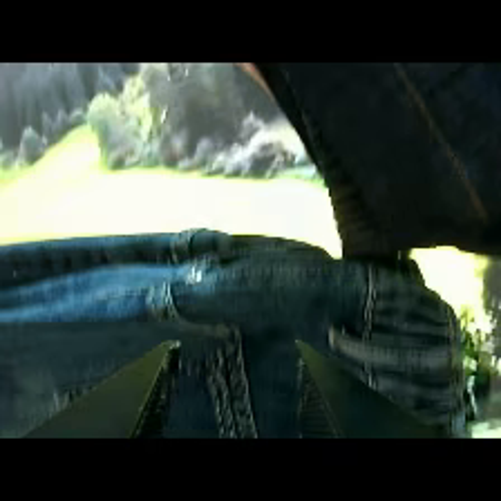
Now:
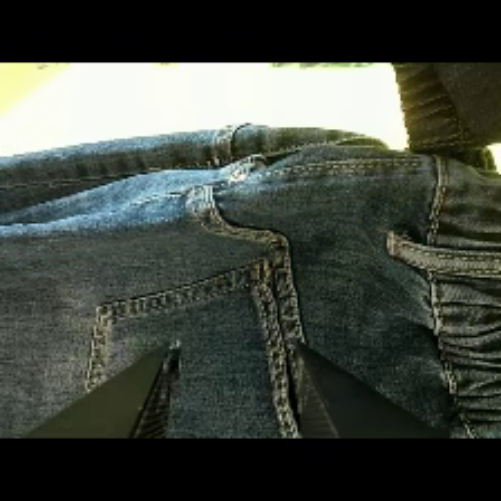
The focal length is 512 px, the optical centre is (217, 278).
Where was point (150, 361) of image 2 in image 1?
on the gripper
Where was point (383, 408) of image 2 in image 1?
on the gripper
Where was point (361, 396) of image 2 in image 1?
on the gripper
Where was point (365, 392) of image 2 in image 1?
on the gripper
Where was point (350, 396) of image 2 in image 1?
on the gripper
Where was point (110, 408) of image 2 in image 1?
on the gripper
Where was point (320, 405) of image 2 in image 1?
on the gripper
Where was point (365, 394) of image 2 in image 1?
on the gripper
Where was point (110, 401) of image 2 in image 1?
on the gripper
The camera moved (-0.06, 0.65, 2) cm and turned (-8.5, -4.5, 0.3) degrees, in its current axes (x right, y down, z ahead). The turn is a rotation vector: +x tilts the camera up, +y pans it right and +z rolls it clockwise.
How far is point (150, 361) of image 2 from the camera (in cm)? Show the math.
Match in image 1: it moves with the camera, so can't triangulate
Estimated depth ≈ 17.1 cm
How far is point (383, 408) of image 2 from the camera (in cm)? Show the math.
Match in image 1: it moves with the camera, so can't triangulate
Estimated depth ≈ 13.9 cm
